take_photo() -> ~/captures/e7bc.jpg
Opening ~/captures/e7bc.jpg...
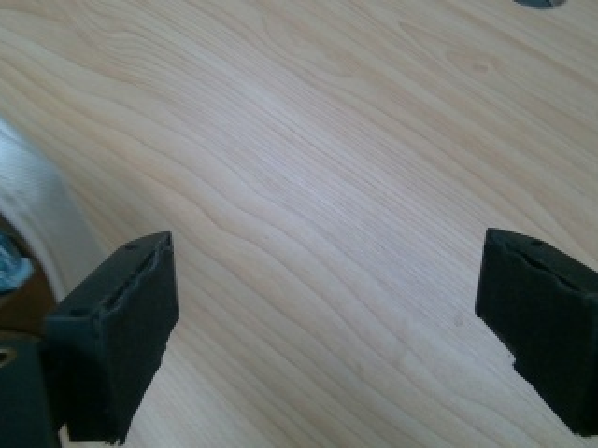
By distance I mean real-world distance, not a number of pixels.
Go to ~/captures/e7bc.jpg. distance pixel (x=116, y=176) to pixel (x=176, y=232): 4.9 centimeters
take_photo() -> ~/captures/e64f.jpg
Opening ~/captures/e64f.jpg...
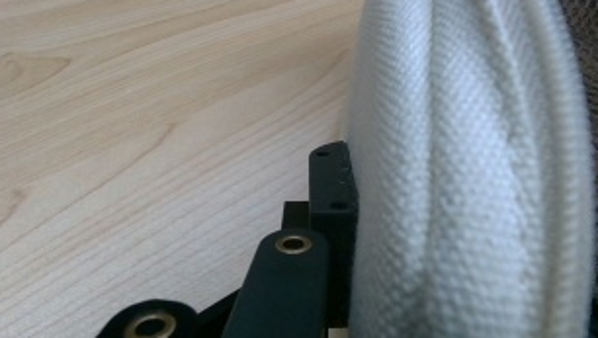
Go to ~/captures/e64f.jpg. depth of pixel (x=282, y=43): 24.6 centimeters
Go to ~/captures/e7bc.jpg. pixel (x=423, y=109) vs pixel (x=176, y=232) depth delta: 4.0 centimeters
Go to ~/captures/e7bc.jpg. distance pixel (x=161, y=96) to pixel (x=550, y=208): 23.1 centimeters
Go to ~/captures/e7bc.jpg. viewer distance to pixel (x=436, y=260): 20.6 centimeters
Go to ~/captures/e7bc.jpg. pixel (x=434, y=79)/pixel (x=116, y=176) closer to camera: pixel (x=116, y=176)
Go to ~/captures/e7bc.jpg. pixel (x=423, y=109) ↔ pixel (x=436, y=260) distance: 9.7 centimeters
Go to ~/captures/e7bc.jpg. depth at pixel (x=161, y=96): 24.3 centimeters
